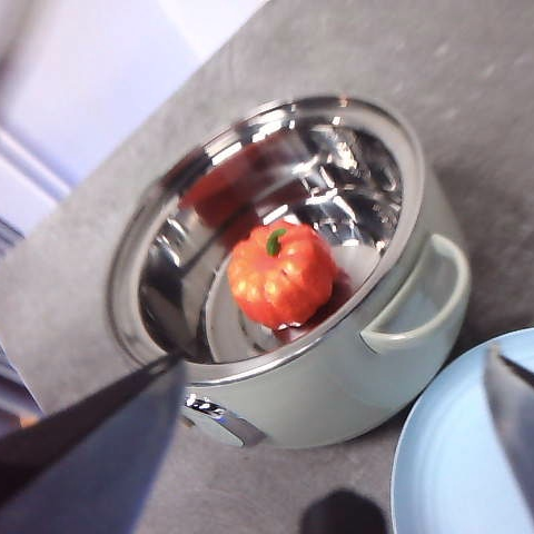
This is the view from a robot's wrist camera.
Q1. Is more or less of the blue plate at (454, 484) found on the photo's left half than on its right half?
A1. less

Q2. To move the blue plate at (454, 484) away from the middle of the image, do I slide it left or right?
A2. right

